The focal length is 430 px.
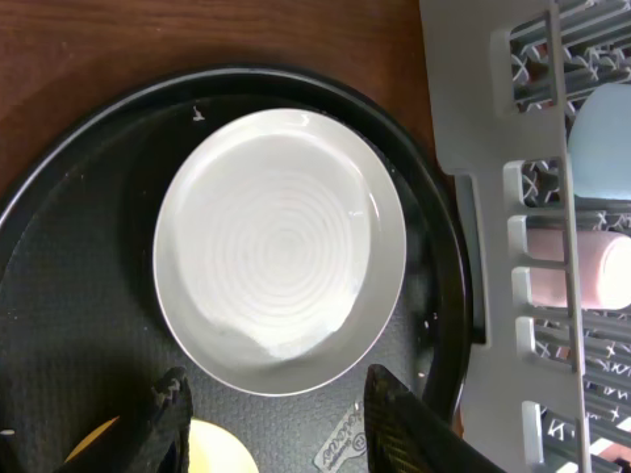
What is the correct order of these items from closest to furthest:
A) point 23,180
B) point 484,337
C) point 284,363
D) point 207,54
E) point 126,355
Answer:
point 23,180, point 126,355, point 207,54, point 284,363, point 484,337

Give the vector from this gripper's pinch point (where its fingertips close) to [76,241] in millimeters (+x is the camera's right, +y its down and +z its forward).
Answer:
(-125, -31, 134)

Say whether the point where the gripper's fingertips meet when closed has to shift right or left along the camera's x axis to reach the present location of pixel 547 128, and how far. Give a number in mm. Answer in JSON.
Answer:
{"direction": "right", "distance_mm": 167}

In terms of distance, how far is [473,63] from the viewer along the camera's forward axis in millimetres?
336

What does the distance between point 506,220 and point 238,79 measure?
0.23 meters

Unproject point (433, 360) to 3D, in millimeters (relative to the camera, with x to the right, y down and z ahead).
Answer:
(101, 108, 378)

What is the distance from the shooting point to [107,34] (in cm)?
23.8

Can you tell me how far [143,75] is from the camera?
0.25 meters

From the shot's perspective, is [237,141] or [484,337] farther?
[484,337]

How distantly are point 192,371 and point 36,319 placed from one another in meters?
0.10

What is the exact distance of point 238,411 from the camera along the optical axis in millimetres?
284

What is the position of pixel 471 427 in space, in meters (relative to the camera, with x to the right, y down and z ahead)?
(0.141, 0.175, 0.399)

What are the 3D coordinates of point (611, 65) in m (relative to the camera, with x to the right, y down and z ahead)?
(0.311, -0.181, 0.473)

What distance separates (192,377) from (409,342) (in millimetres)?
184

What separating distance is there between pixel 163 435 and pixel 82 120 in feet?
0.66

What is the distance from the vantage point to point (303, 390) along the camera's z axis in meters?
0.29

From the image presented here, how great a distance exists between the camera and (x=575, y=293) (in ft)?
1.02

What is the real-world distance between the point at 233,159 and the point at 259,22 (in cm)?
9.9

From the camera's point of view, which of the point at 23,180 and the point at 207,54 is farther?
the point at 207,54

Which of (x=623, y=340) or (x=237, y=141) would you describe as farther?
(x=623, y=340)

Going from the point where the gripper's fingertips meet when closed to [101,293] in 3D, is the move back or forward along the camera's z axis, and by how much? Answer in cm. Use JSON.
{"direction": "forward", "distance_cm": 14.2}

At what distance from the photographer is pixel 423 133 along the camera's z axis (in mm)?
370

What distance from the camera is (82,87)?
0.757ft

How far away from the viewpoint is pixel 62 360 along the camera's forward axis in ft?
0.74

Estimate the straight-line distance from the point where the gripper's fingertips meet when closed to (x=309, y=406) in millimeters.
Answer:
238

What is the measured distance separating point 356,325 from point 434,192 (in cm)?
12.5

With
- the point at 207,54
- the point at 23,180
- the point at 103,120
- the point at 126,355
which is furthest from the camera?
the point at 207,54
